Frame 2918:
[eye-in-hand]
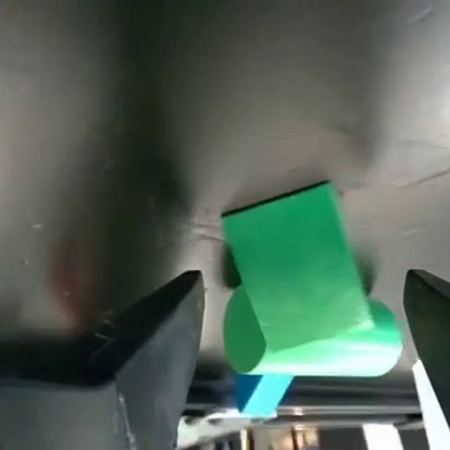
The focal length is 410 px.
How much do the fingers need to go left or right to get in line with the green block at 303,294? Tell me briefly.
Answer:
It's 3 mm left.
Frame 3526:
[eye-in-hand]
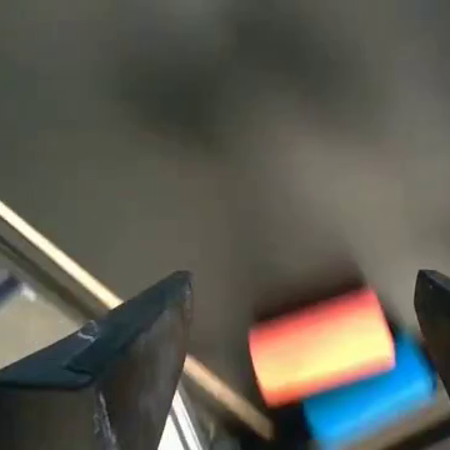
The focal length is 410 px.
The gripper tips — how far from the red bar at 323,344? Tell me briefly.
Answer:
The gap is 94 mm.
